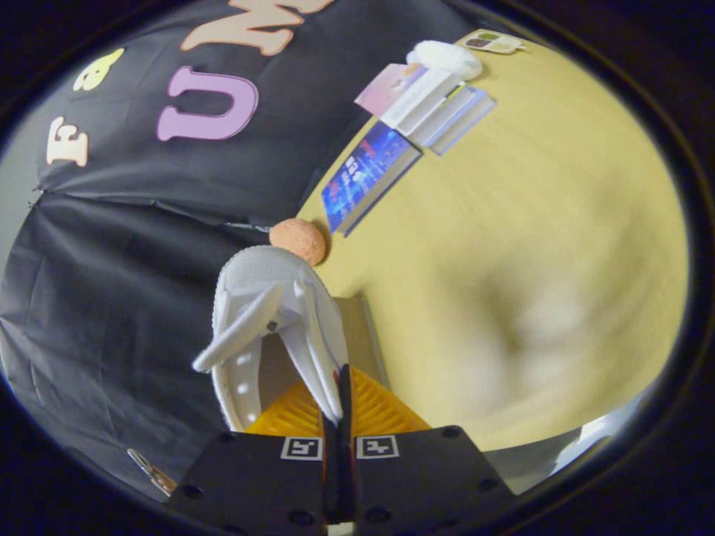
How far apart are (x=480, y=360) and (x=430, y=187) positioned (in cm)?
29.9

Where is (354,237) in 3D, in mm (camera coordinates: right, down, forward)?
(-6, -71, 498)

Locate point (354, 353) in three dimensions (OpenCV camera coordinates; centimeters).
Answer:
(-0.2, 14.5, 33.9)

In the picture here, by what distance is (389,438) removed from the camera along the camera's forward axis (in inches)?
2.50

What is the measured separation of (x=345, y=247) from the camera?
20.41 inches

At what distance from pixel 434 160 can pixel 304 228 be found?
34.5 centimetres

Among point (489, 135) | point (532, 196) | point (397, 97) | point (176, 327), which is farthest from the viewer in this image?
point (176, 327)

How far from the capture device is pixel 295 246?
0.557 metres

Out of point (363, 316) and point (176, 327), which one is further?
point (176, 327)

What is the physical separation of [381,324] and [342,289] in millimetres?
142

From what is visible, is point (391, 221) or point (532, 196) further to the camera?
point (391, 221)

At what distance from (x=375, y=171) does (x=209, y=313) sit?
0.673 metres

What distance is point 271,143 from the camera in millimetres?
632

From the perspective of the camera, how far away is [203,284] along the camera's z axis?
71.0cm

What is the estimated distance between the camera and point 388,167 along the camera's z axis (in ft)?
1.304

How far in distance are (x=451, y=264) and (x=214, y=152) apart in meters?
0.764

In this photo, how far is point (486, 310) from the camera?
0.257 metres

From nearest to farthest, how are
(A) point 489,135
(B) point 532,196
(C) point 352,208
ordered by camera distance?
(B) point 532,196, (A) point 489,135, (C) point 352,208

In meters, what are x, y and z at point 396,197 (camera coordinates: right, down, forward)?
(0.072, -0.146, 0.422)

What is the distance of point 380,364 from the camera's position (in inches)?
14.06

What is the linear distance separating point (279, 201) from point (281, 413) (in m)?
0.879

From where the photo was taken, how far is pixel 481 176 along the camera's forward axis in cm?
29.1
